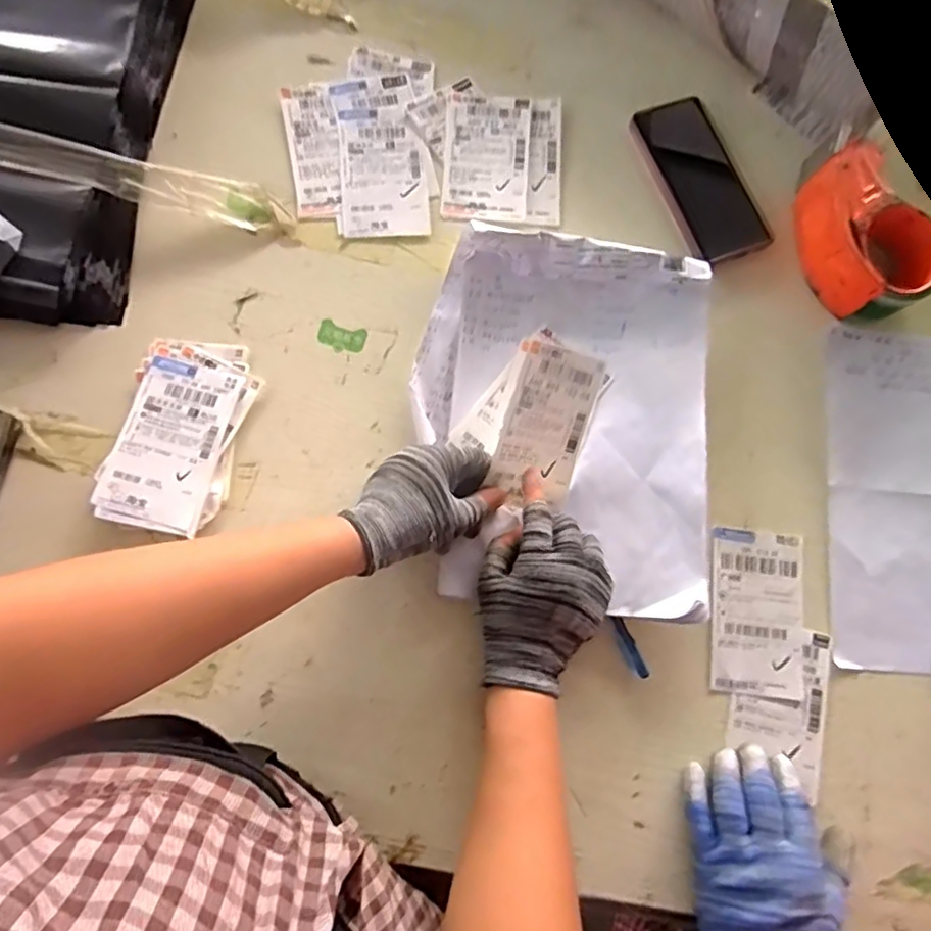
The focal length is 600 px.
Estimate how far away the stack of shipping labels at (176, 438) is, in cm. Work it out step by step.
Edge pixels: (208, 342), (145, 530)
True span ≈ 15.6 cm
Span in the image = √((208 - 145)² + (530 - 342)²) = 198 px
Distance = focal length × true span / span in the image = 600 × 15.6 / 198 = 47.3 cm
